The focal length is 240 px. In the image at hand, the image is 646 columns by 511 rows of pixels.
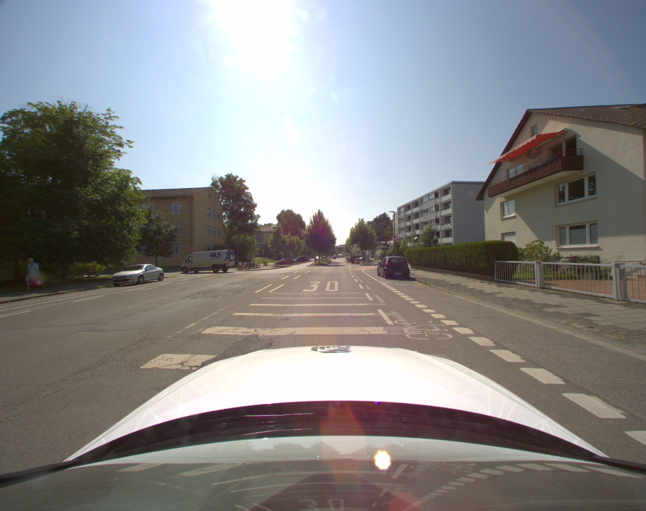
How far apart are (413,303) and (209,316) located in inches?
232

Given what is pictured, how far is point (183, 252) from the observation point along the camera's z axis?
4280 centimetres

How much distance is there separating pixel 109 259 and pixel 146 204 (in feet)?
94.6

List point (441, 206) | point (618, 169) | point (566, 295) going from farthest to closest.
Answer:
point (441, 206) > point (618, 169) > point (566, 295)

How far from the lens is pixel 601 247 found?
1362 cm

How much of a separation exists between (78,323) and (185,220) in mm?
41963

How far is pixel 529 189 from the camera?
1853 cm

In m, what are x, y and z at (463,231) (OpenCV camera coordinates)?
(24.84, -4.06, 44.12)

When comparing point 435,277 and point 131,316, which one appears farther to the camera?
point 435,277

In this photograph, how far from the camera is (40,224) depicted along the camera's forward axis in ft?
48.5

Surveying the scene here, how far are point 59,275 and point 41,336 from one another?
22.9 meters

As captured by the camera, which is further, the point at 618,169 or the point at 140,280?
the point at 140,280

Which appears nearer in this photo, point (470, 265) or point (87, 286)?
point (470, 265)

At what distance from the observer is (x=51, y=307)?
8641 millimetres

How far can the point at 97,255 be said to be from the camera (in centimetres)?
1902

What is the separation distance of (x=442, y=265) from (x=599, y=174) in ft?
31.2

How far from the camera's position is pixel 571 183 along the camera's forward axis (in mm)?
17206

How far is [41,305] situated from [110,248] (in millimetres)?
11426

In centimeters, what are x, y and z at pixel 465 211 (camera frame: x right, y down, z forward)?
(2517, -774, 4421)

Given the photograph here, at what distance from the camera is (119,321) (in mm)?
6148

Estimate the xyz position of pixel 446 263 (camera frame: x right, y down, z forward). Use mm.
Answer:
(8079, 617, 16339)

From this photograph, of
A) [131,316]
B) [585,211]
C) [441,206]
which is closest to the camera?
[131,316]

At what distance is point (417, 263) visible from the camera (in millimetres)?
22484
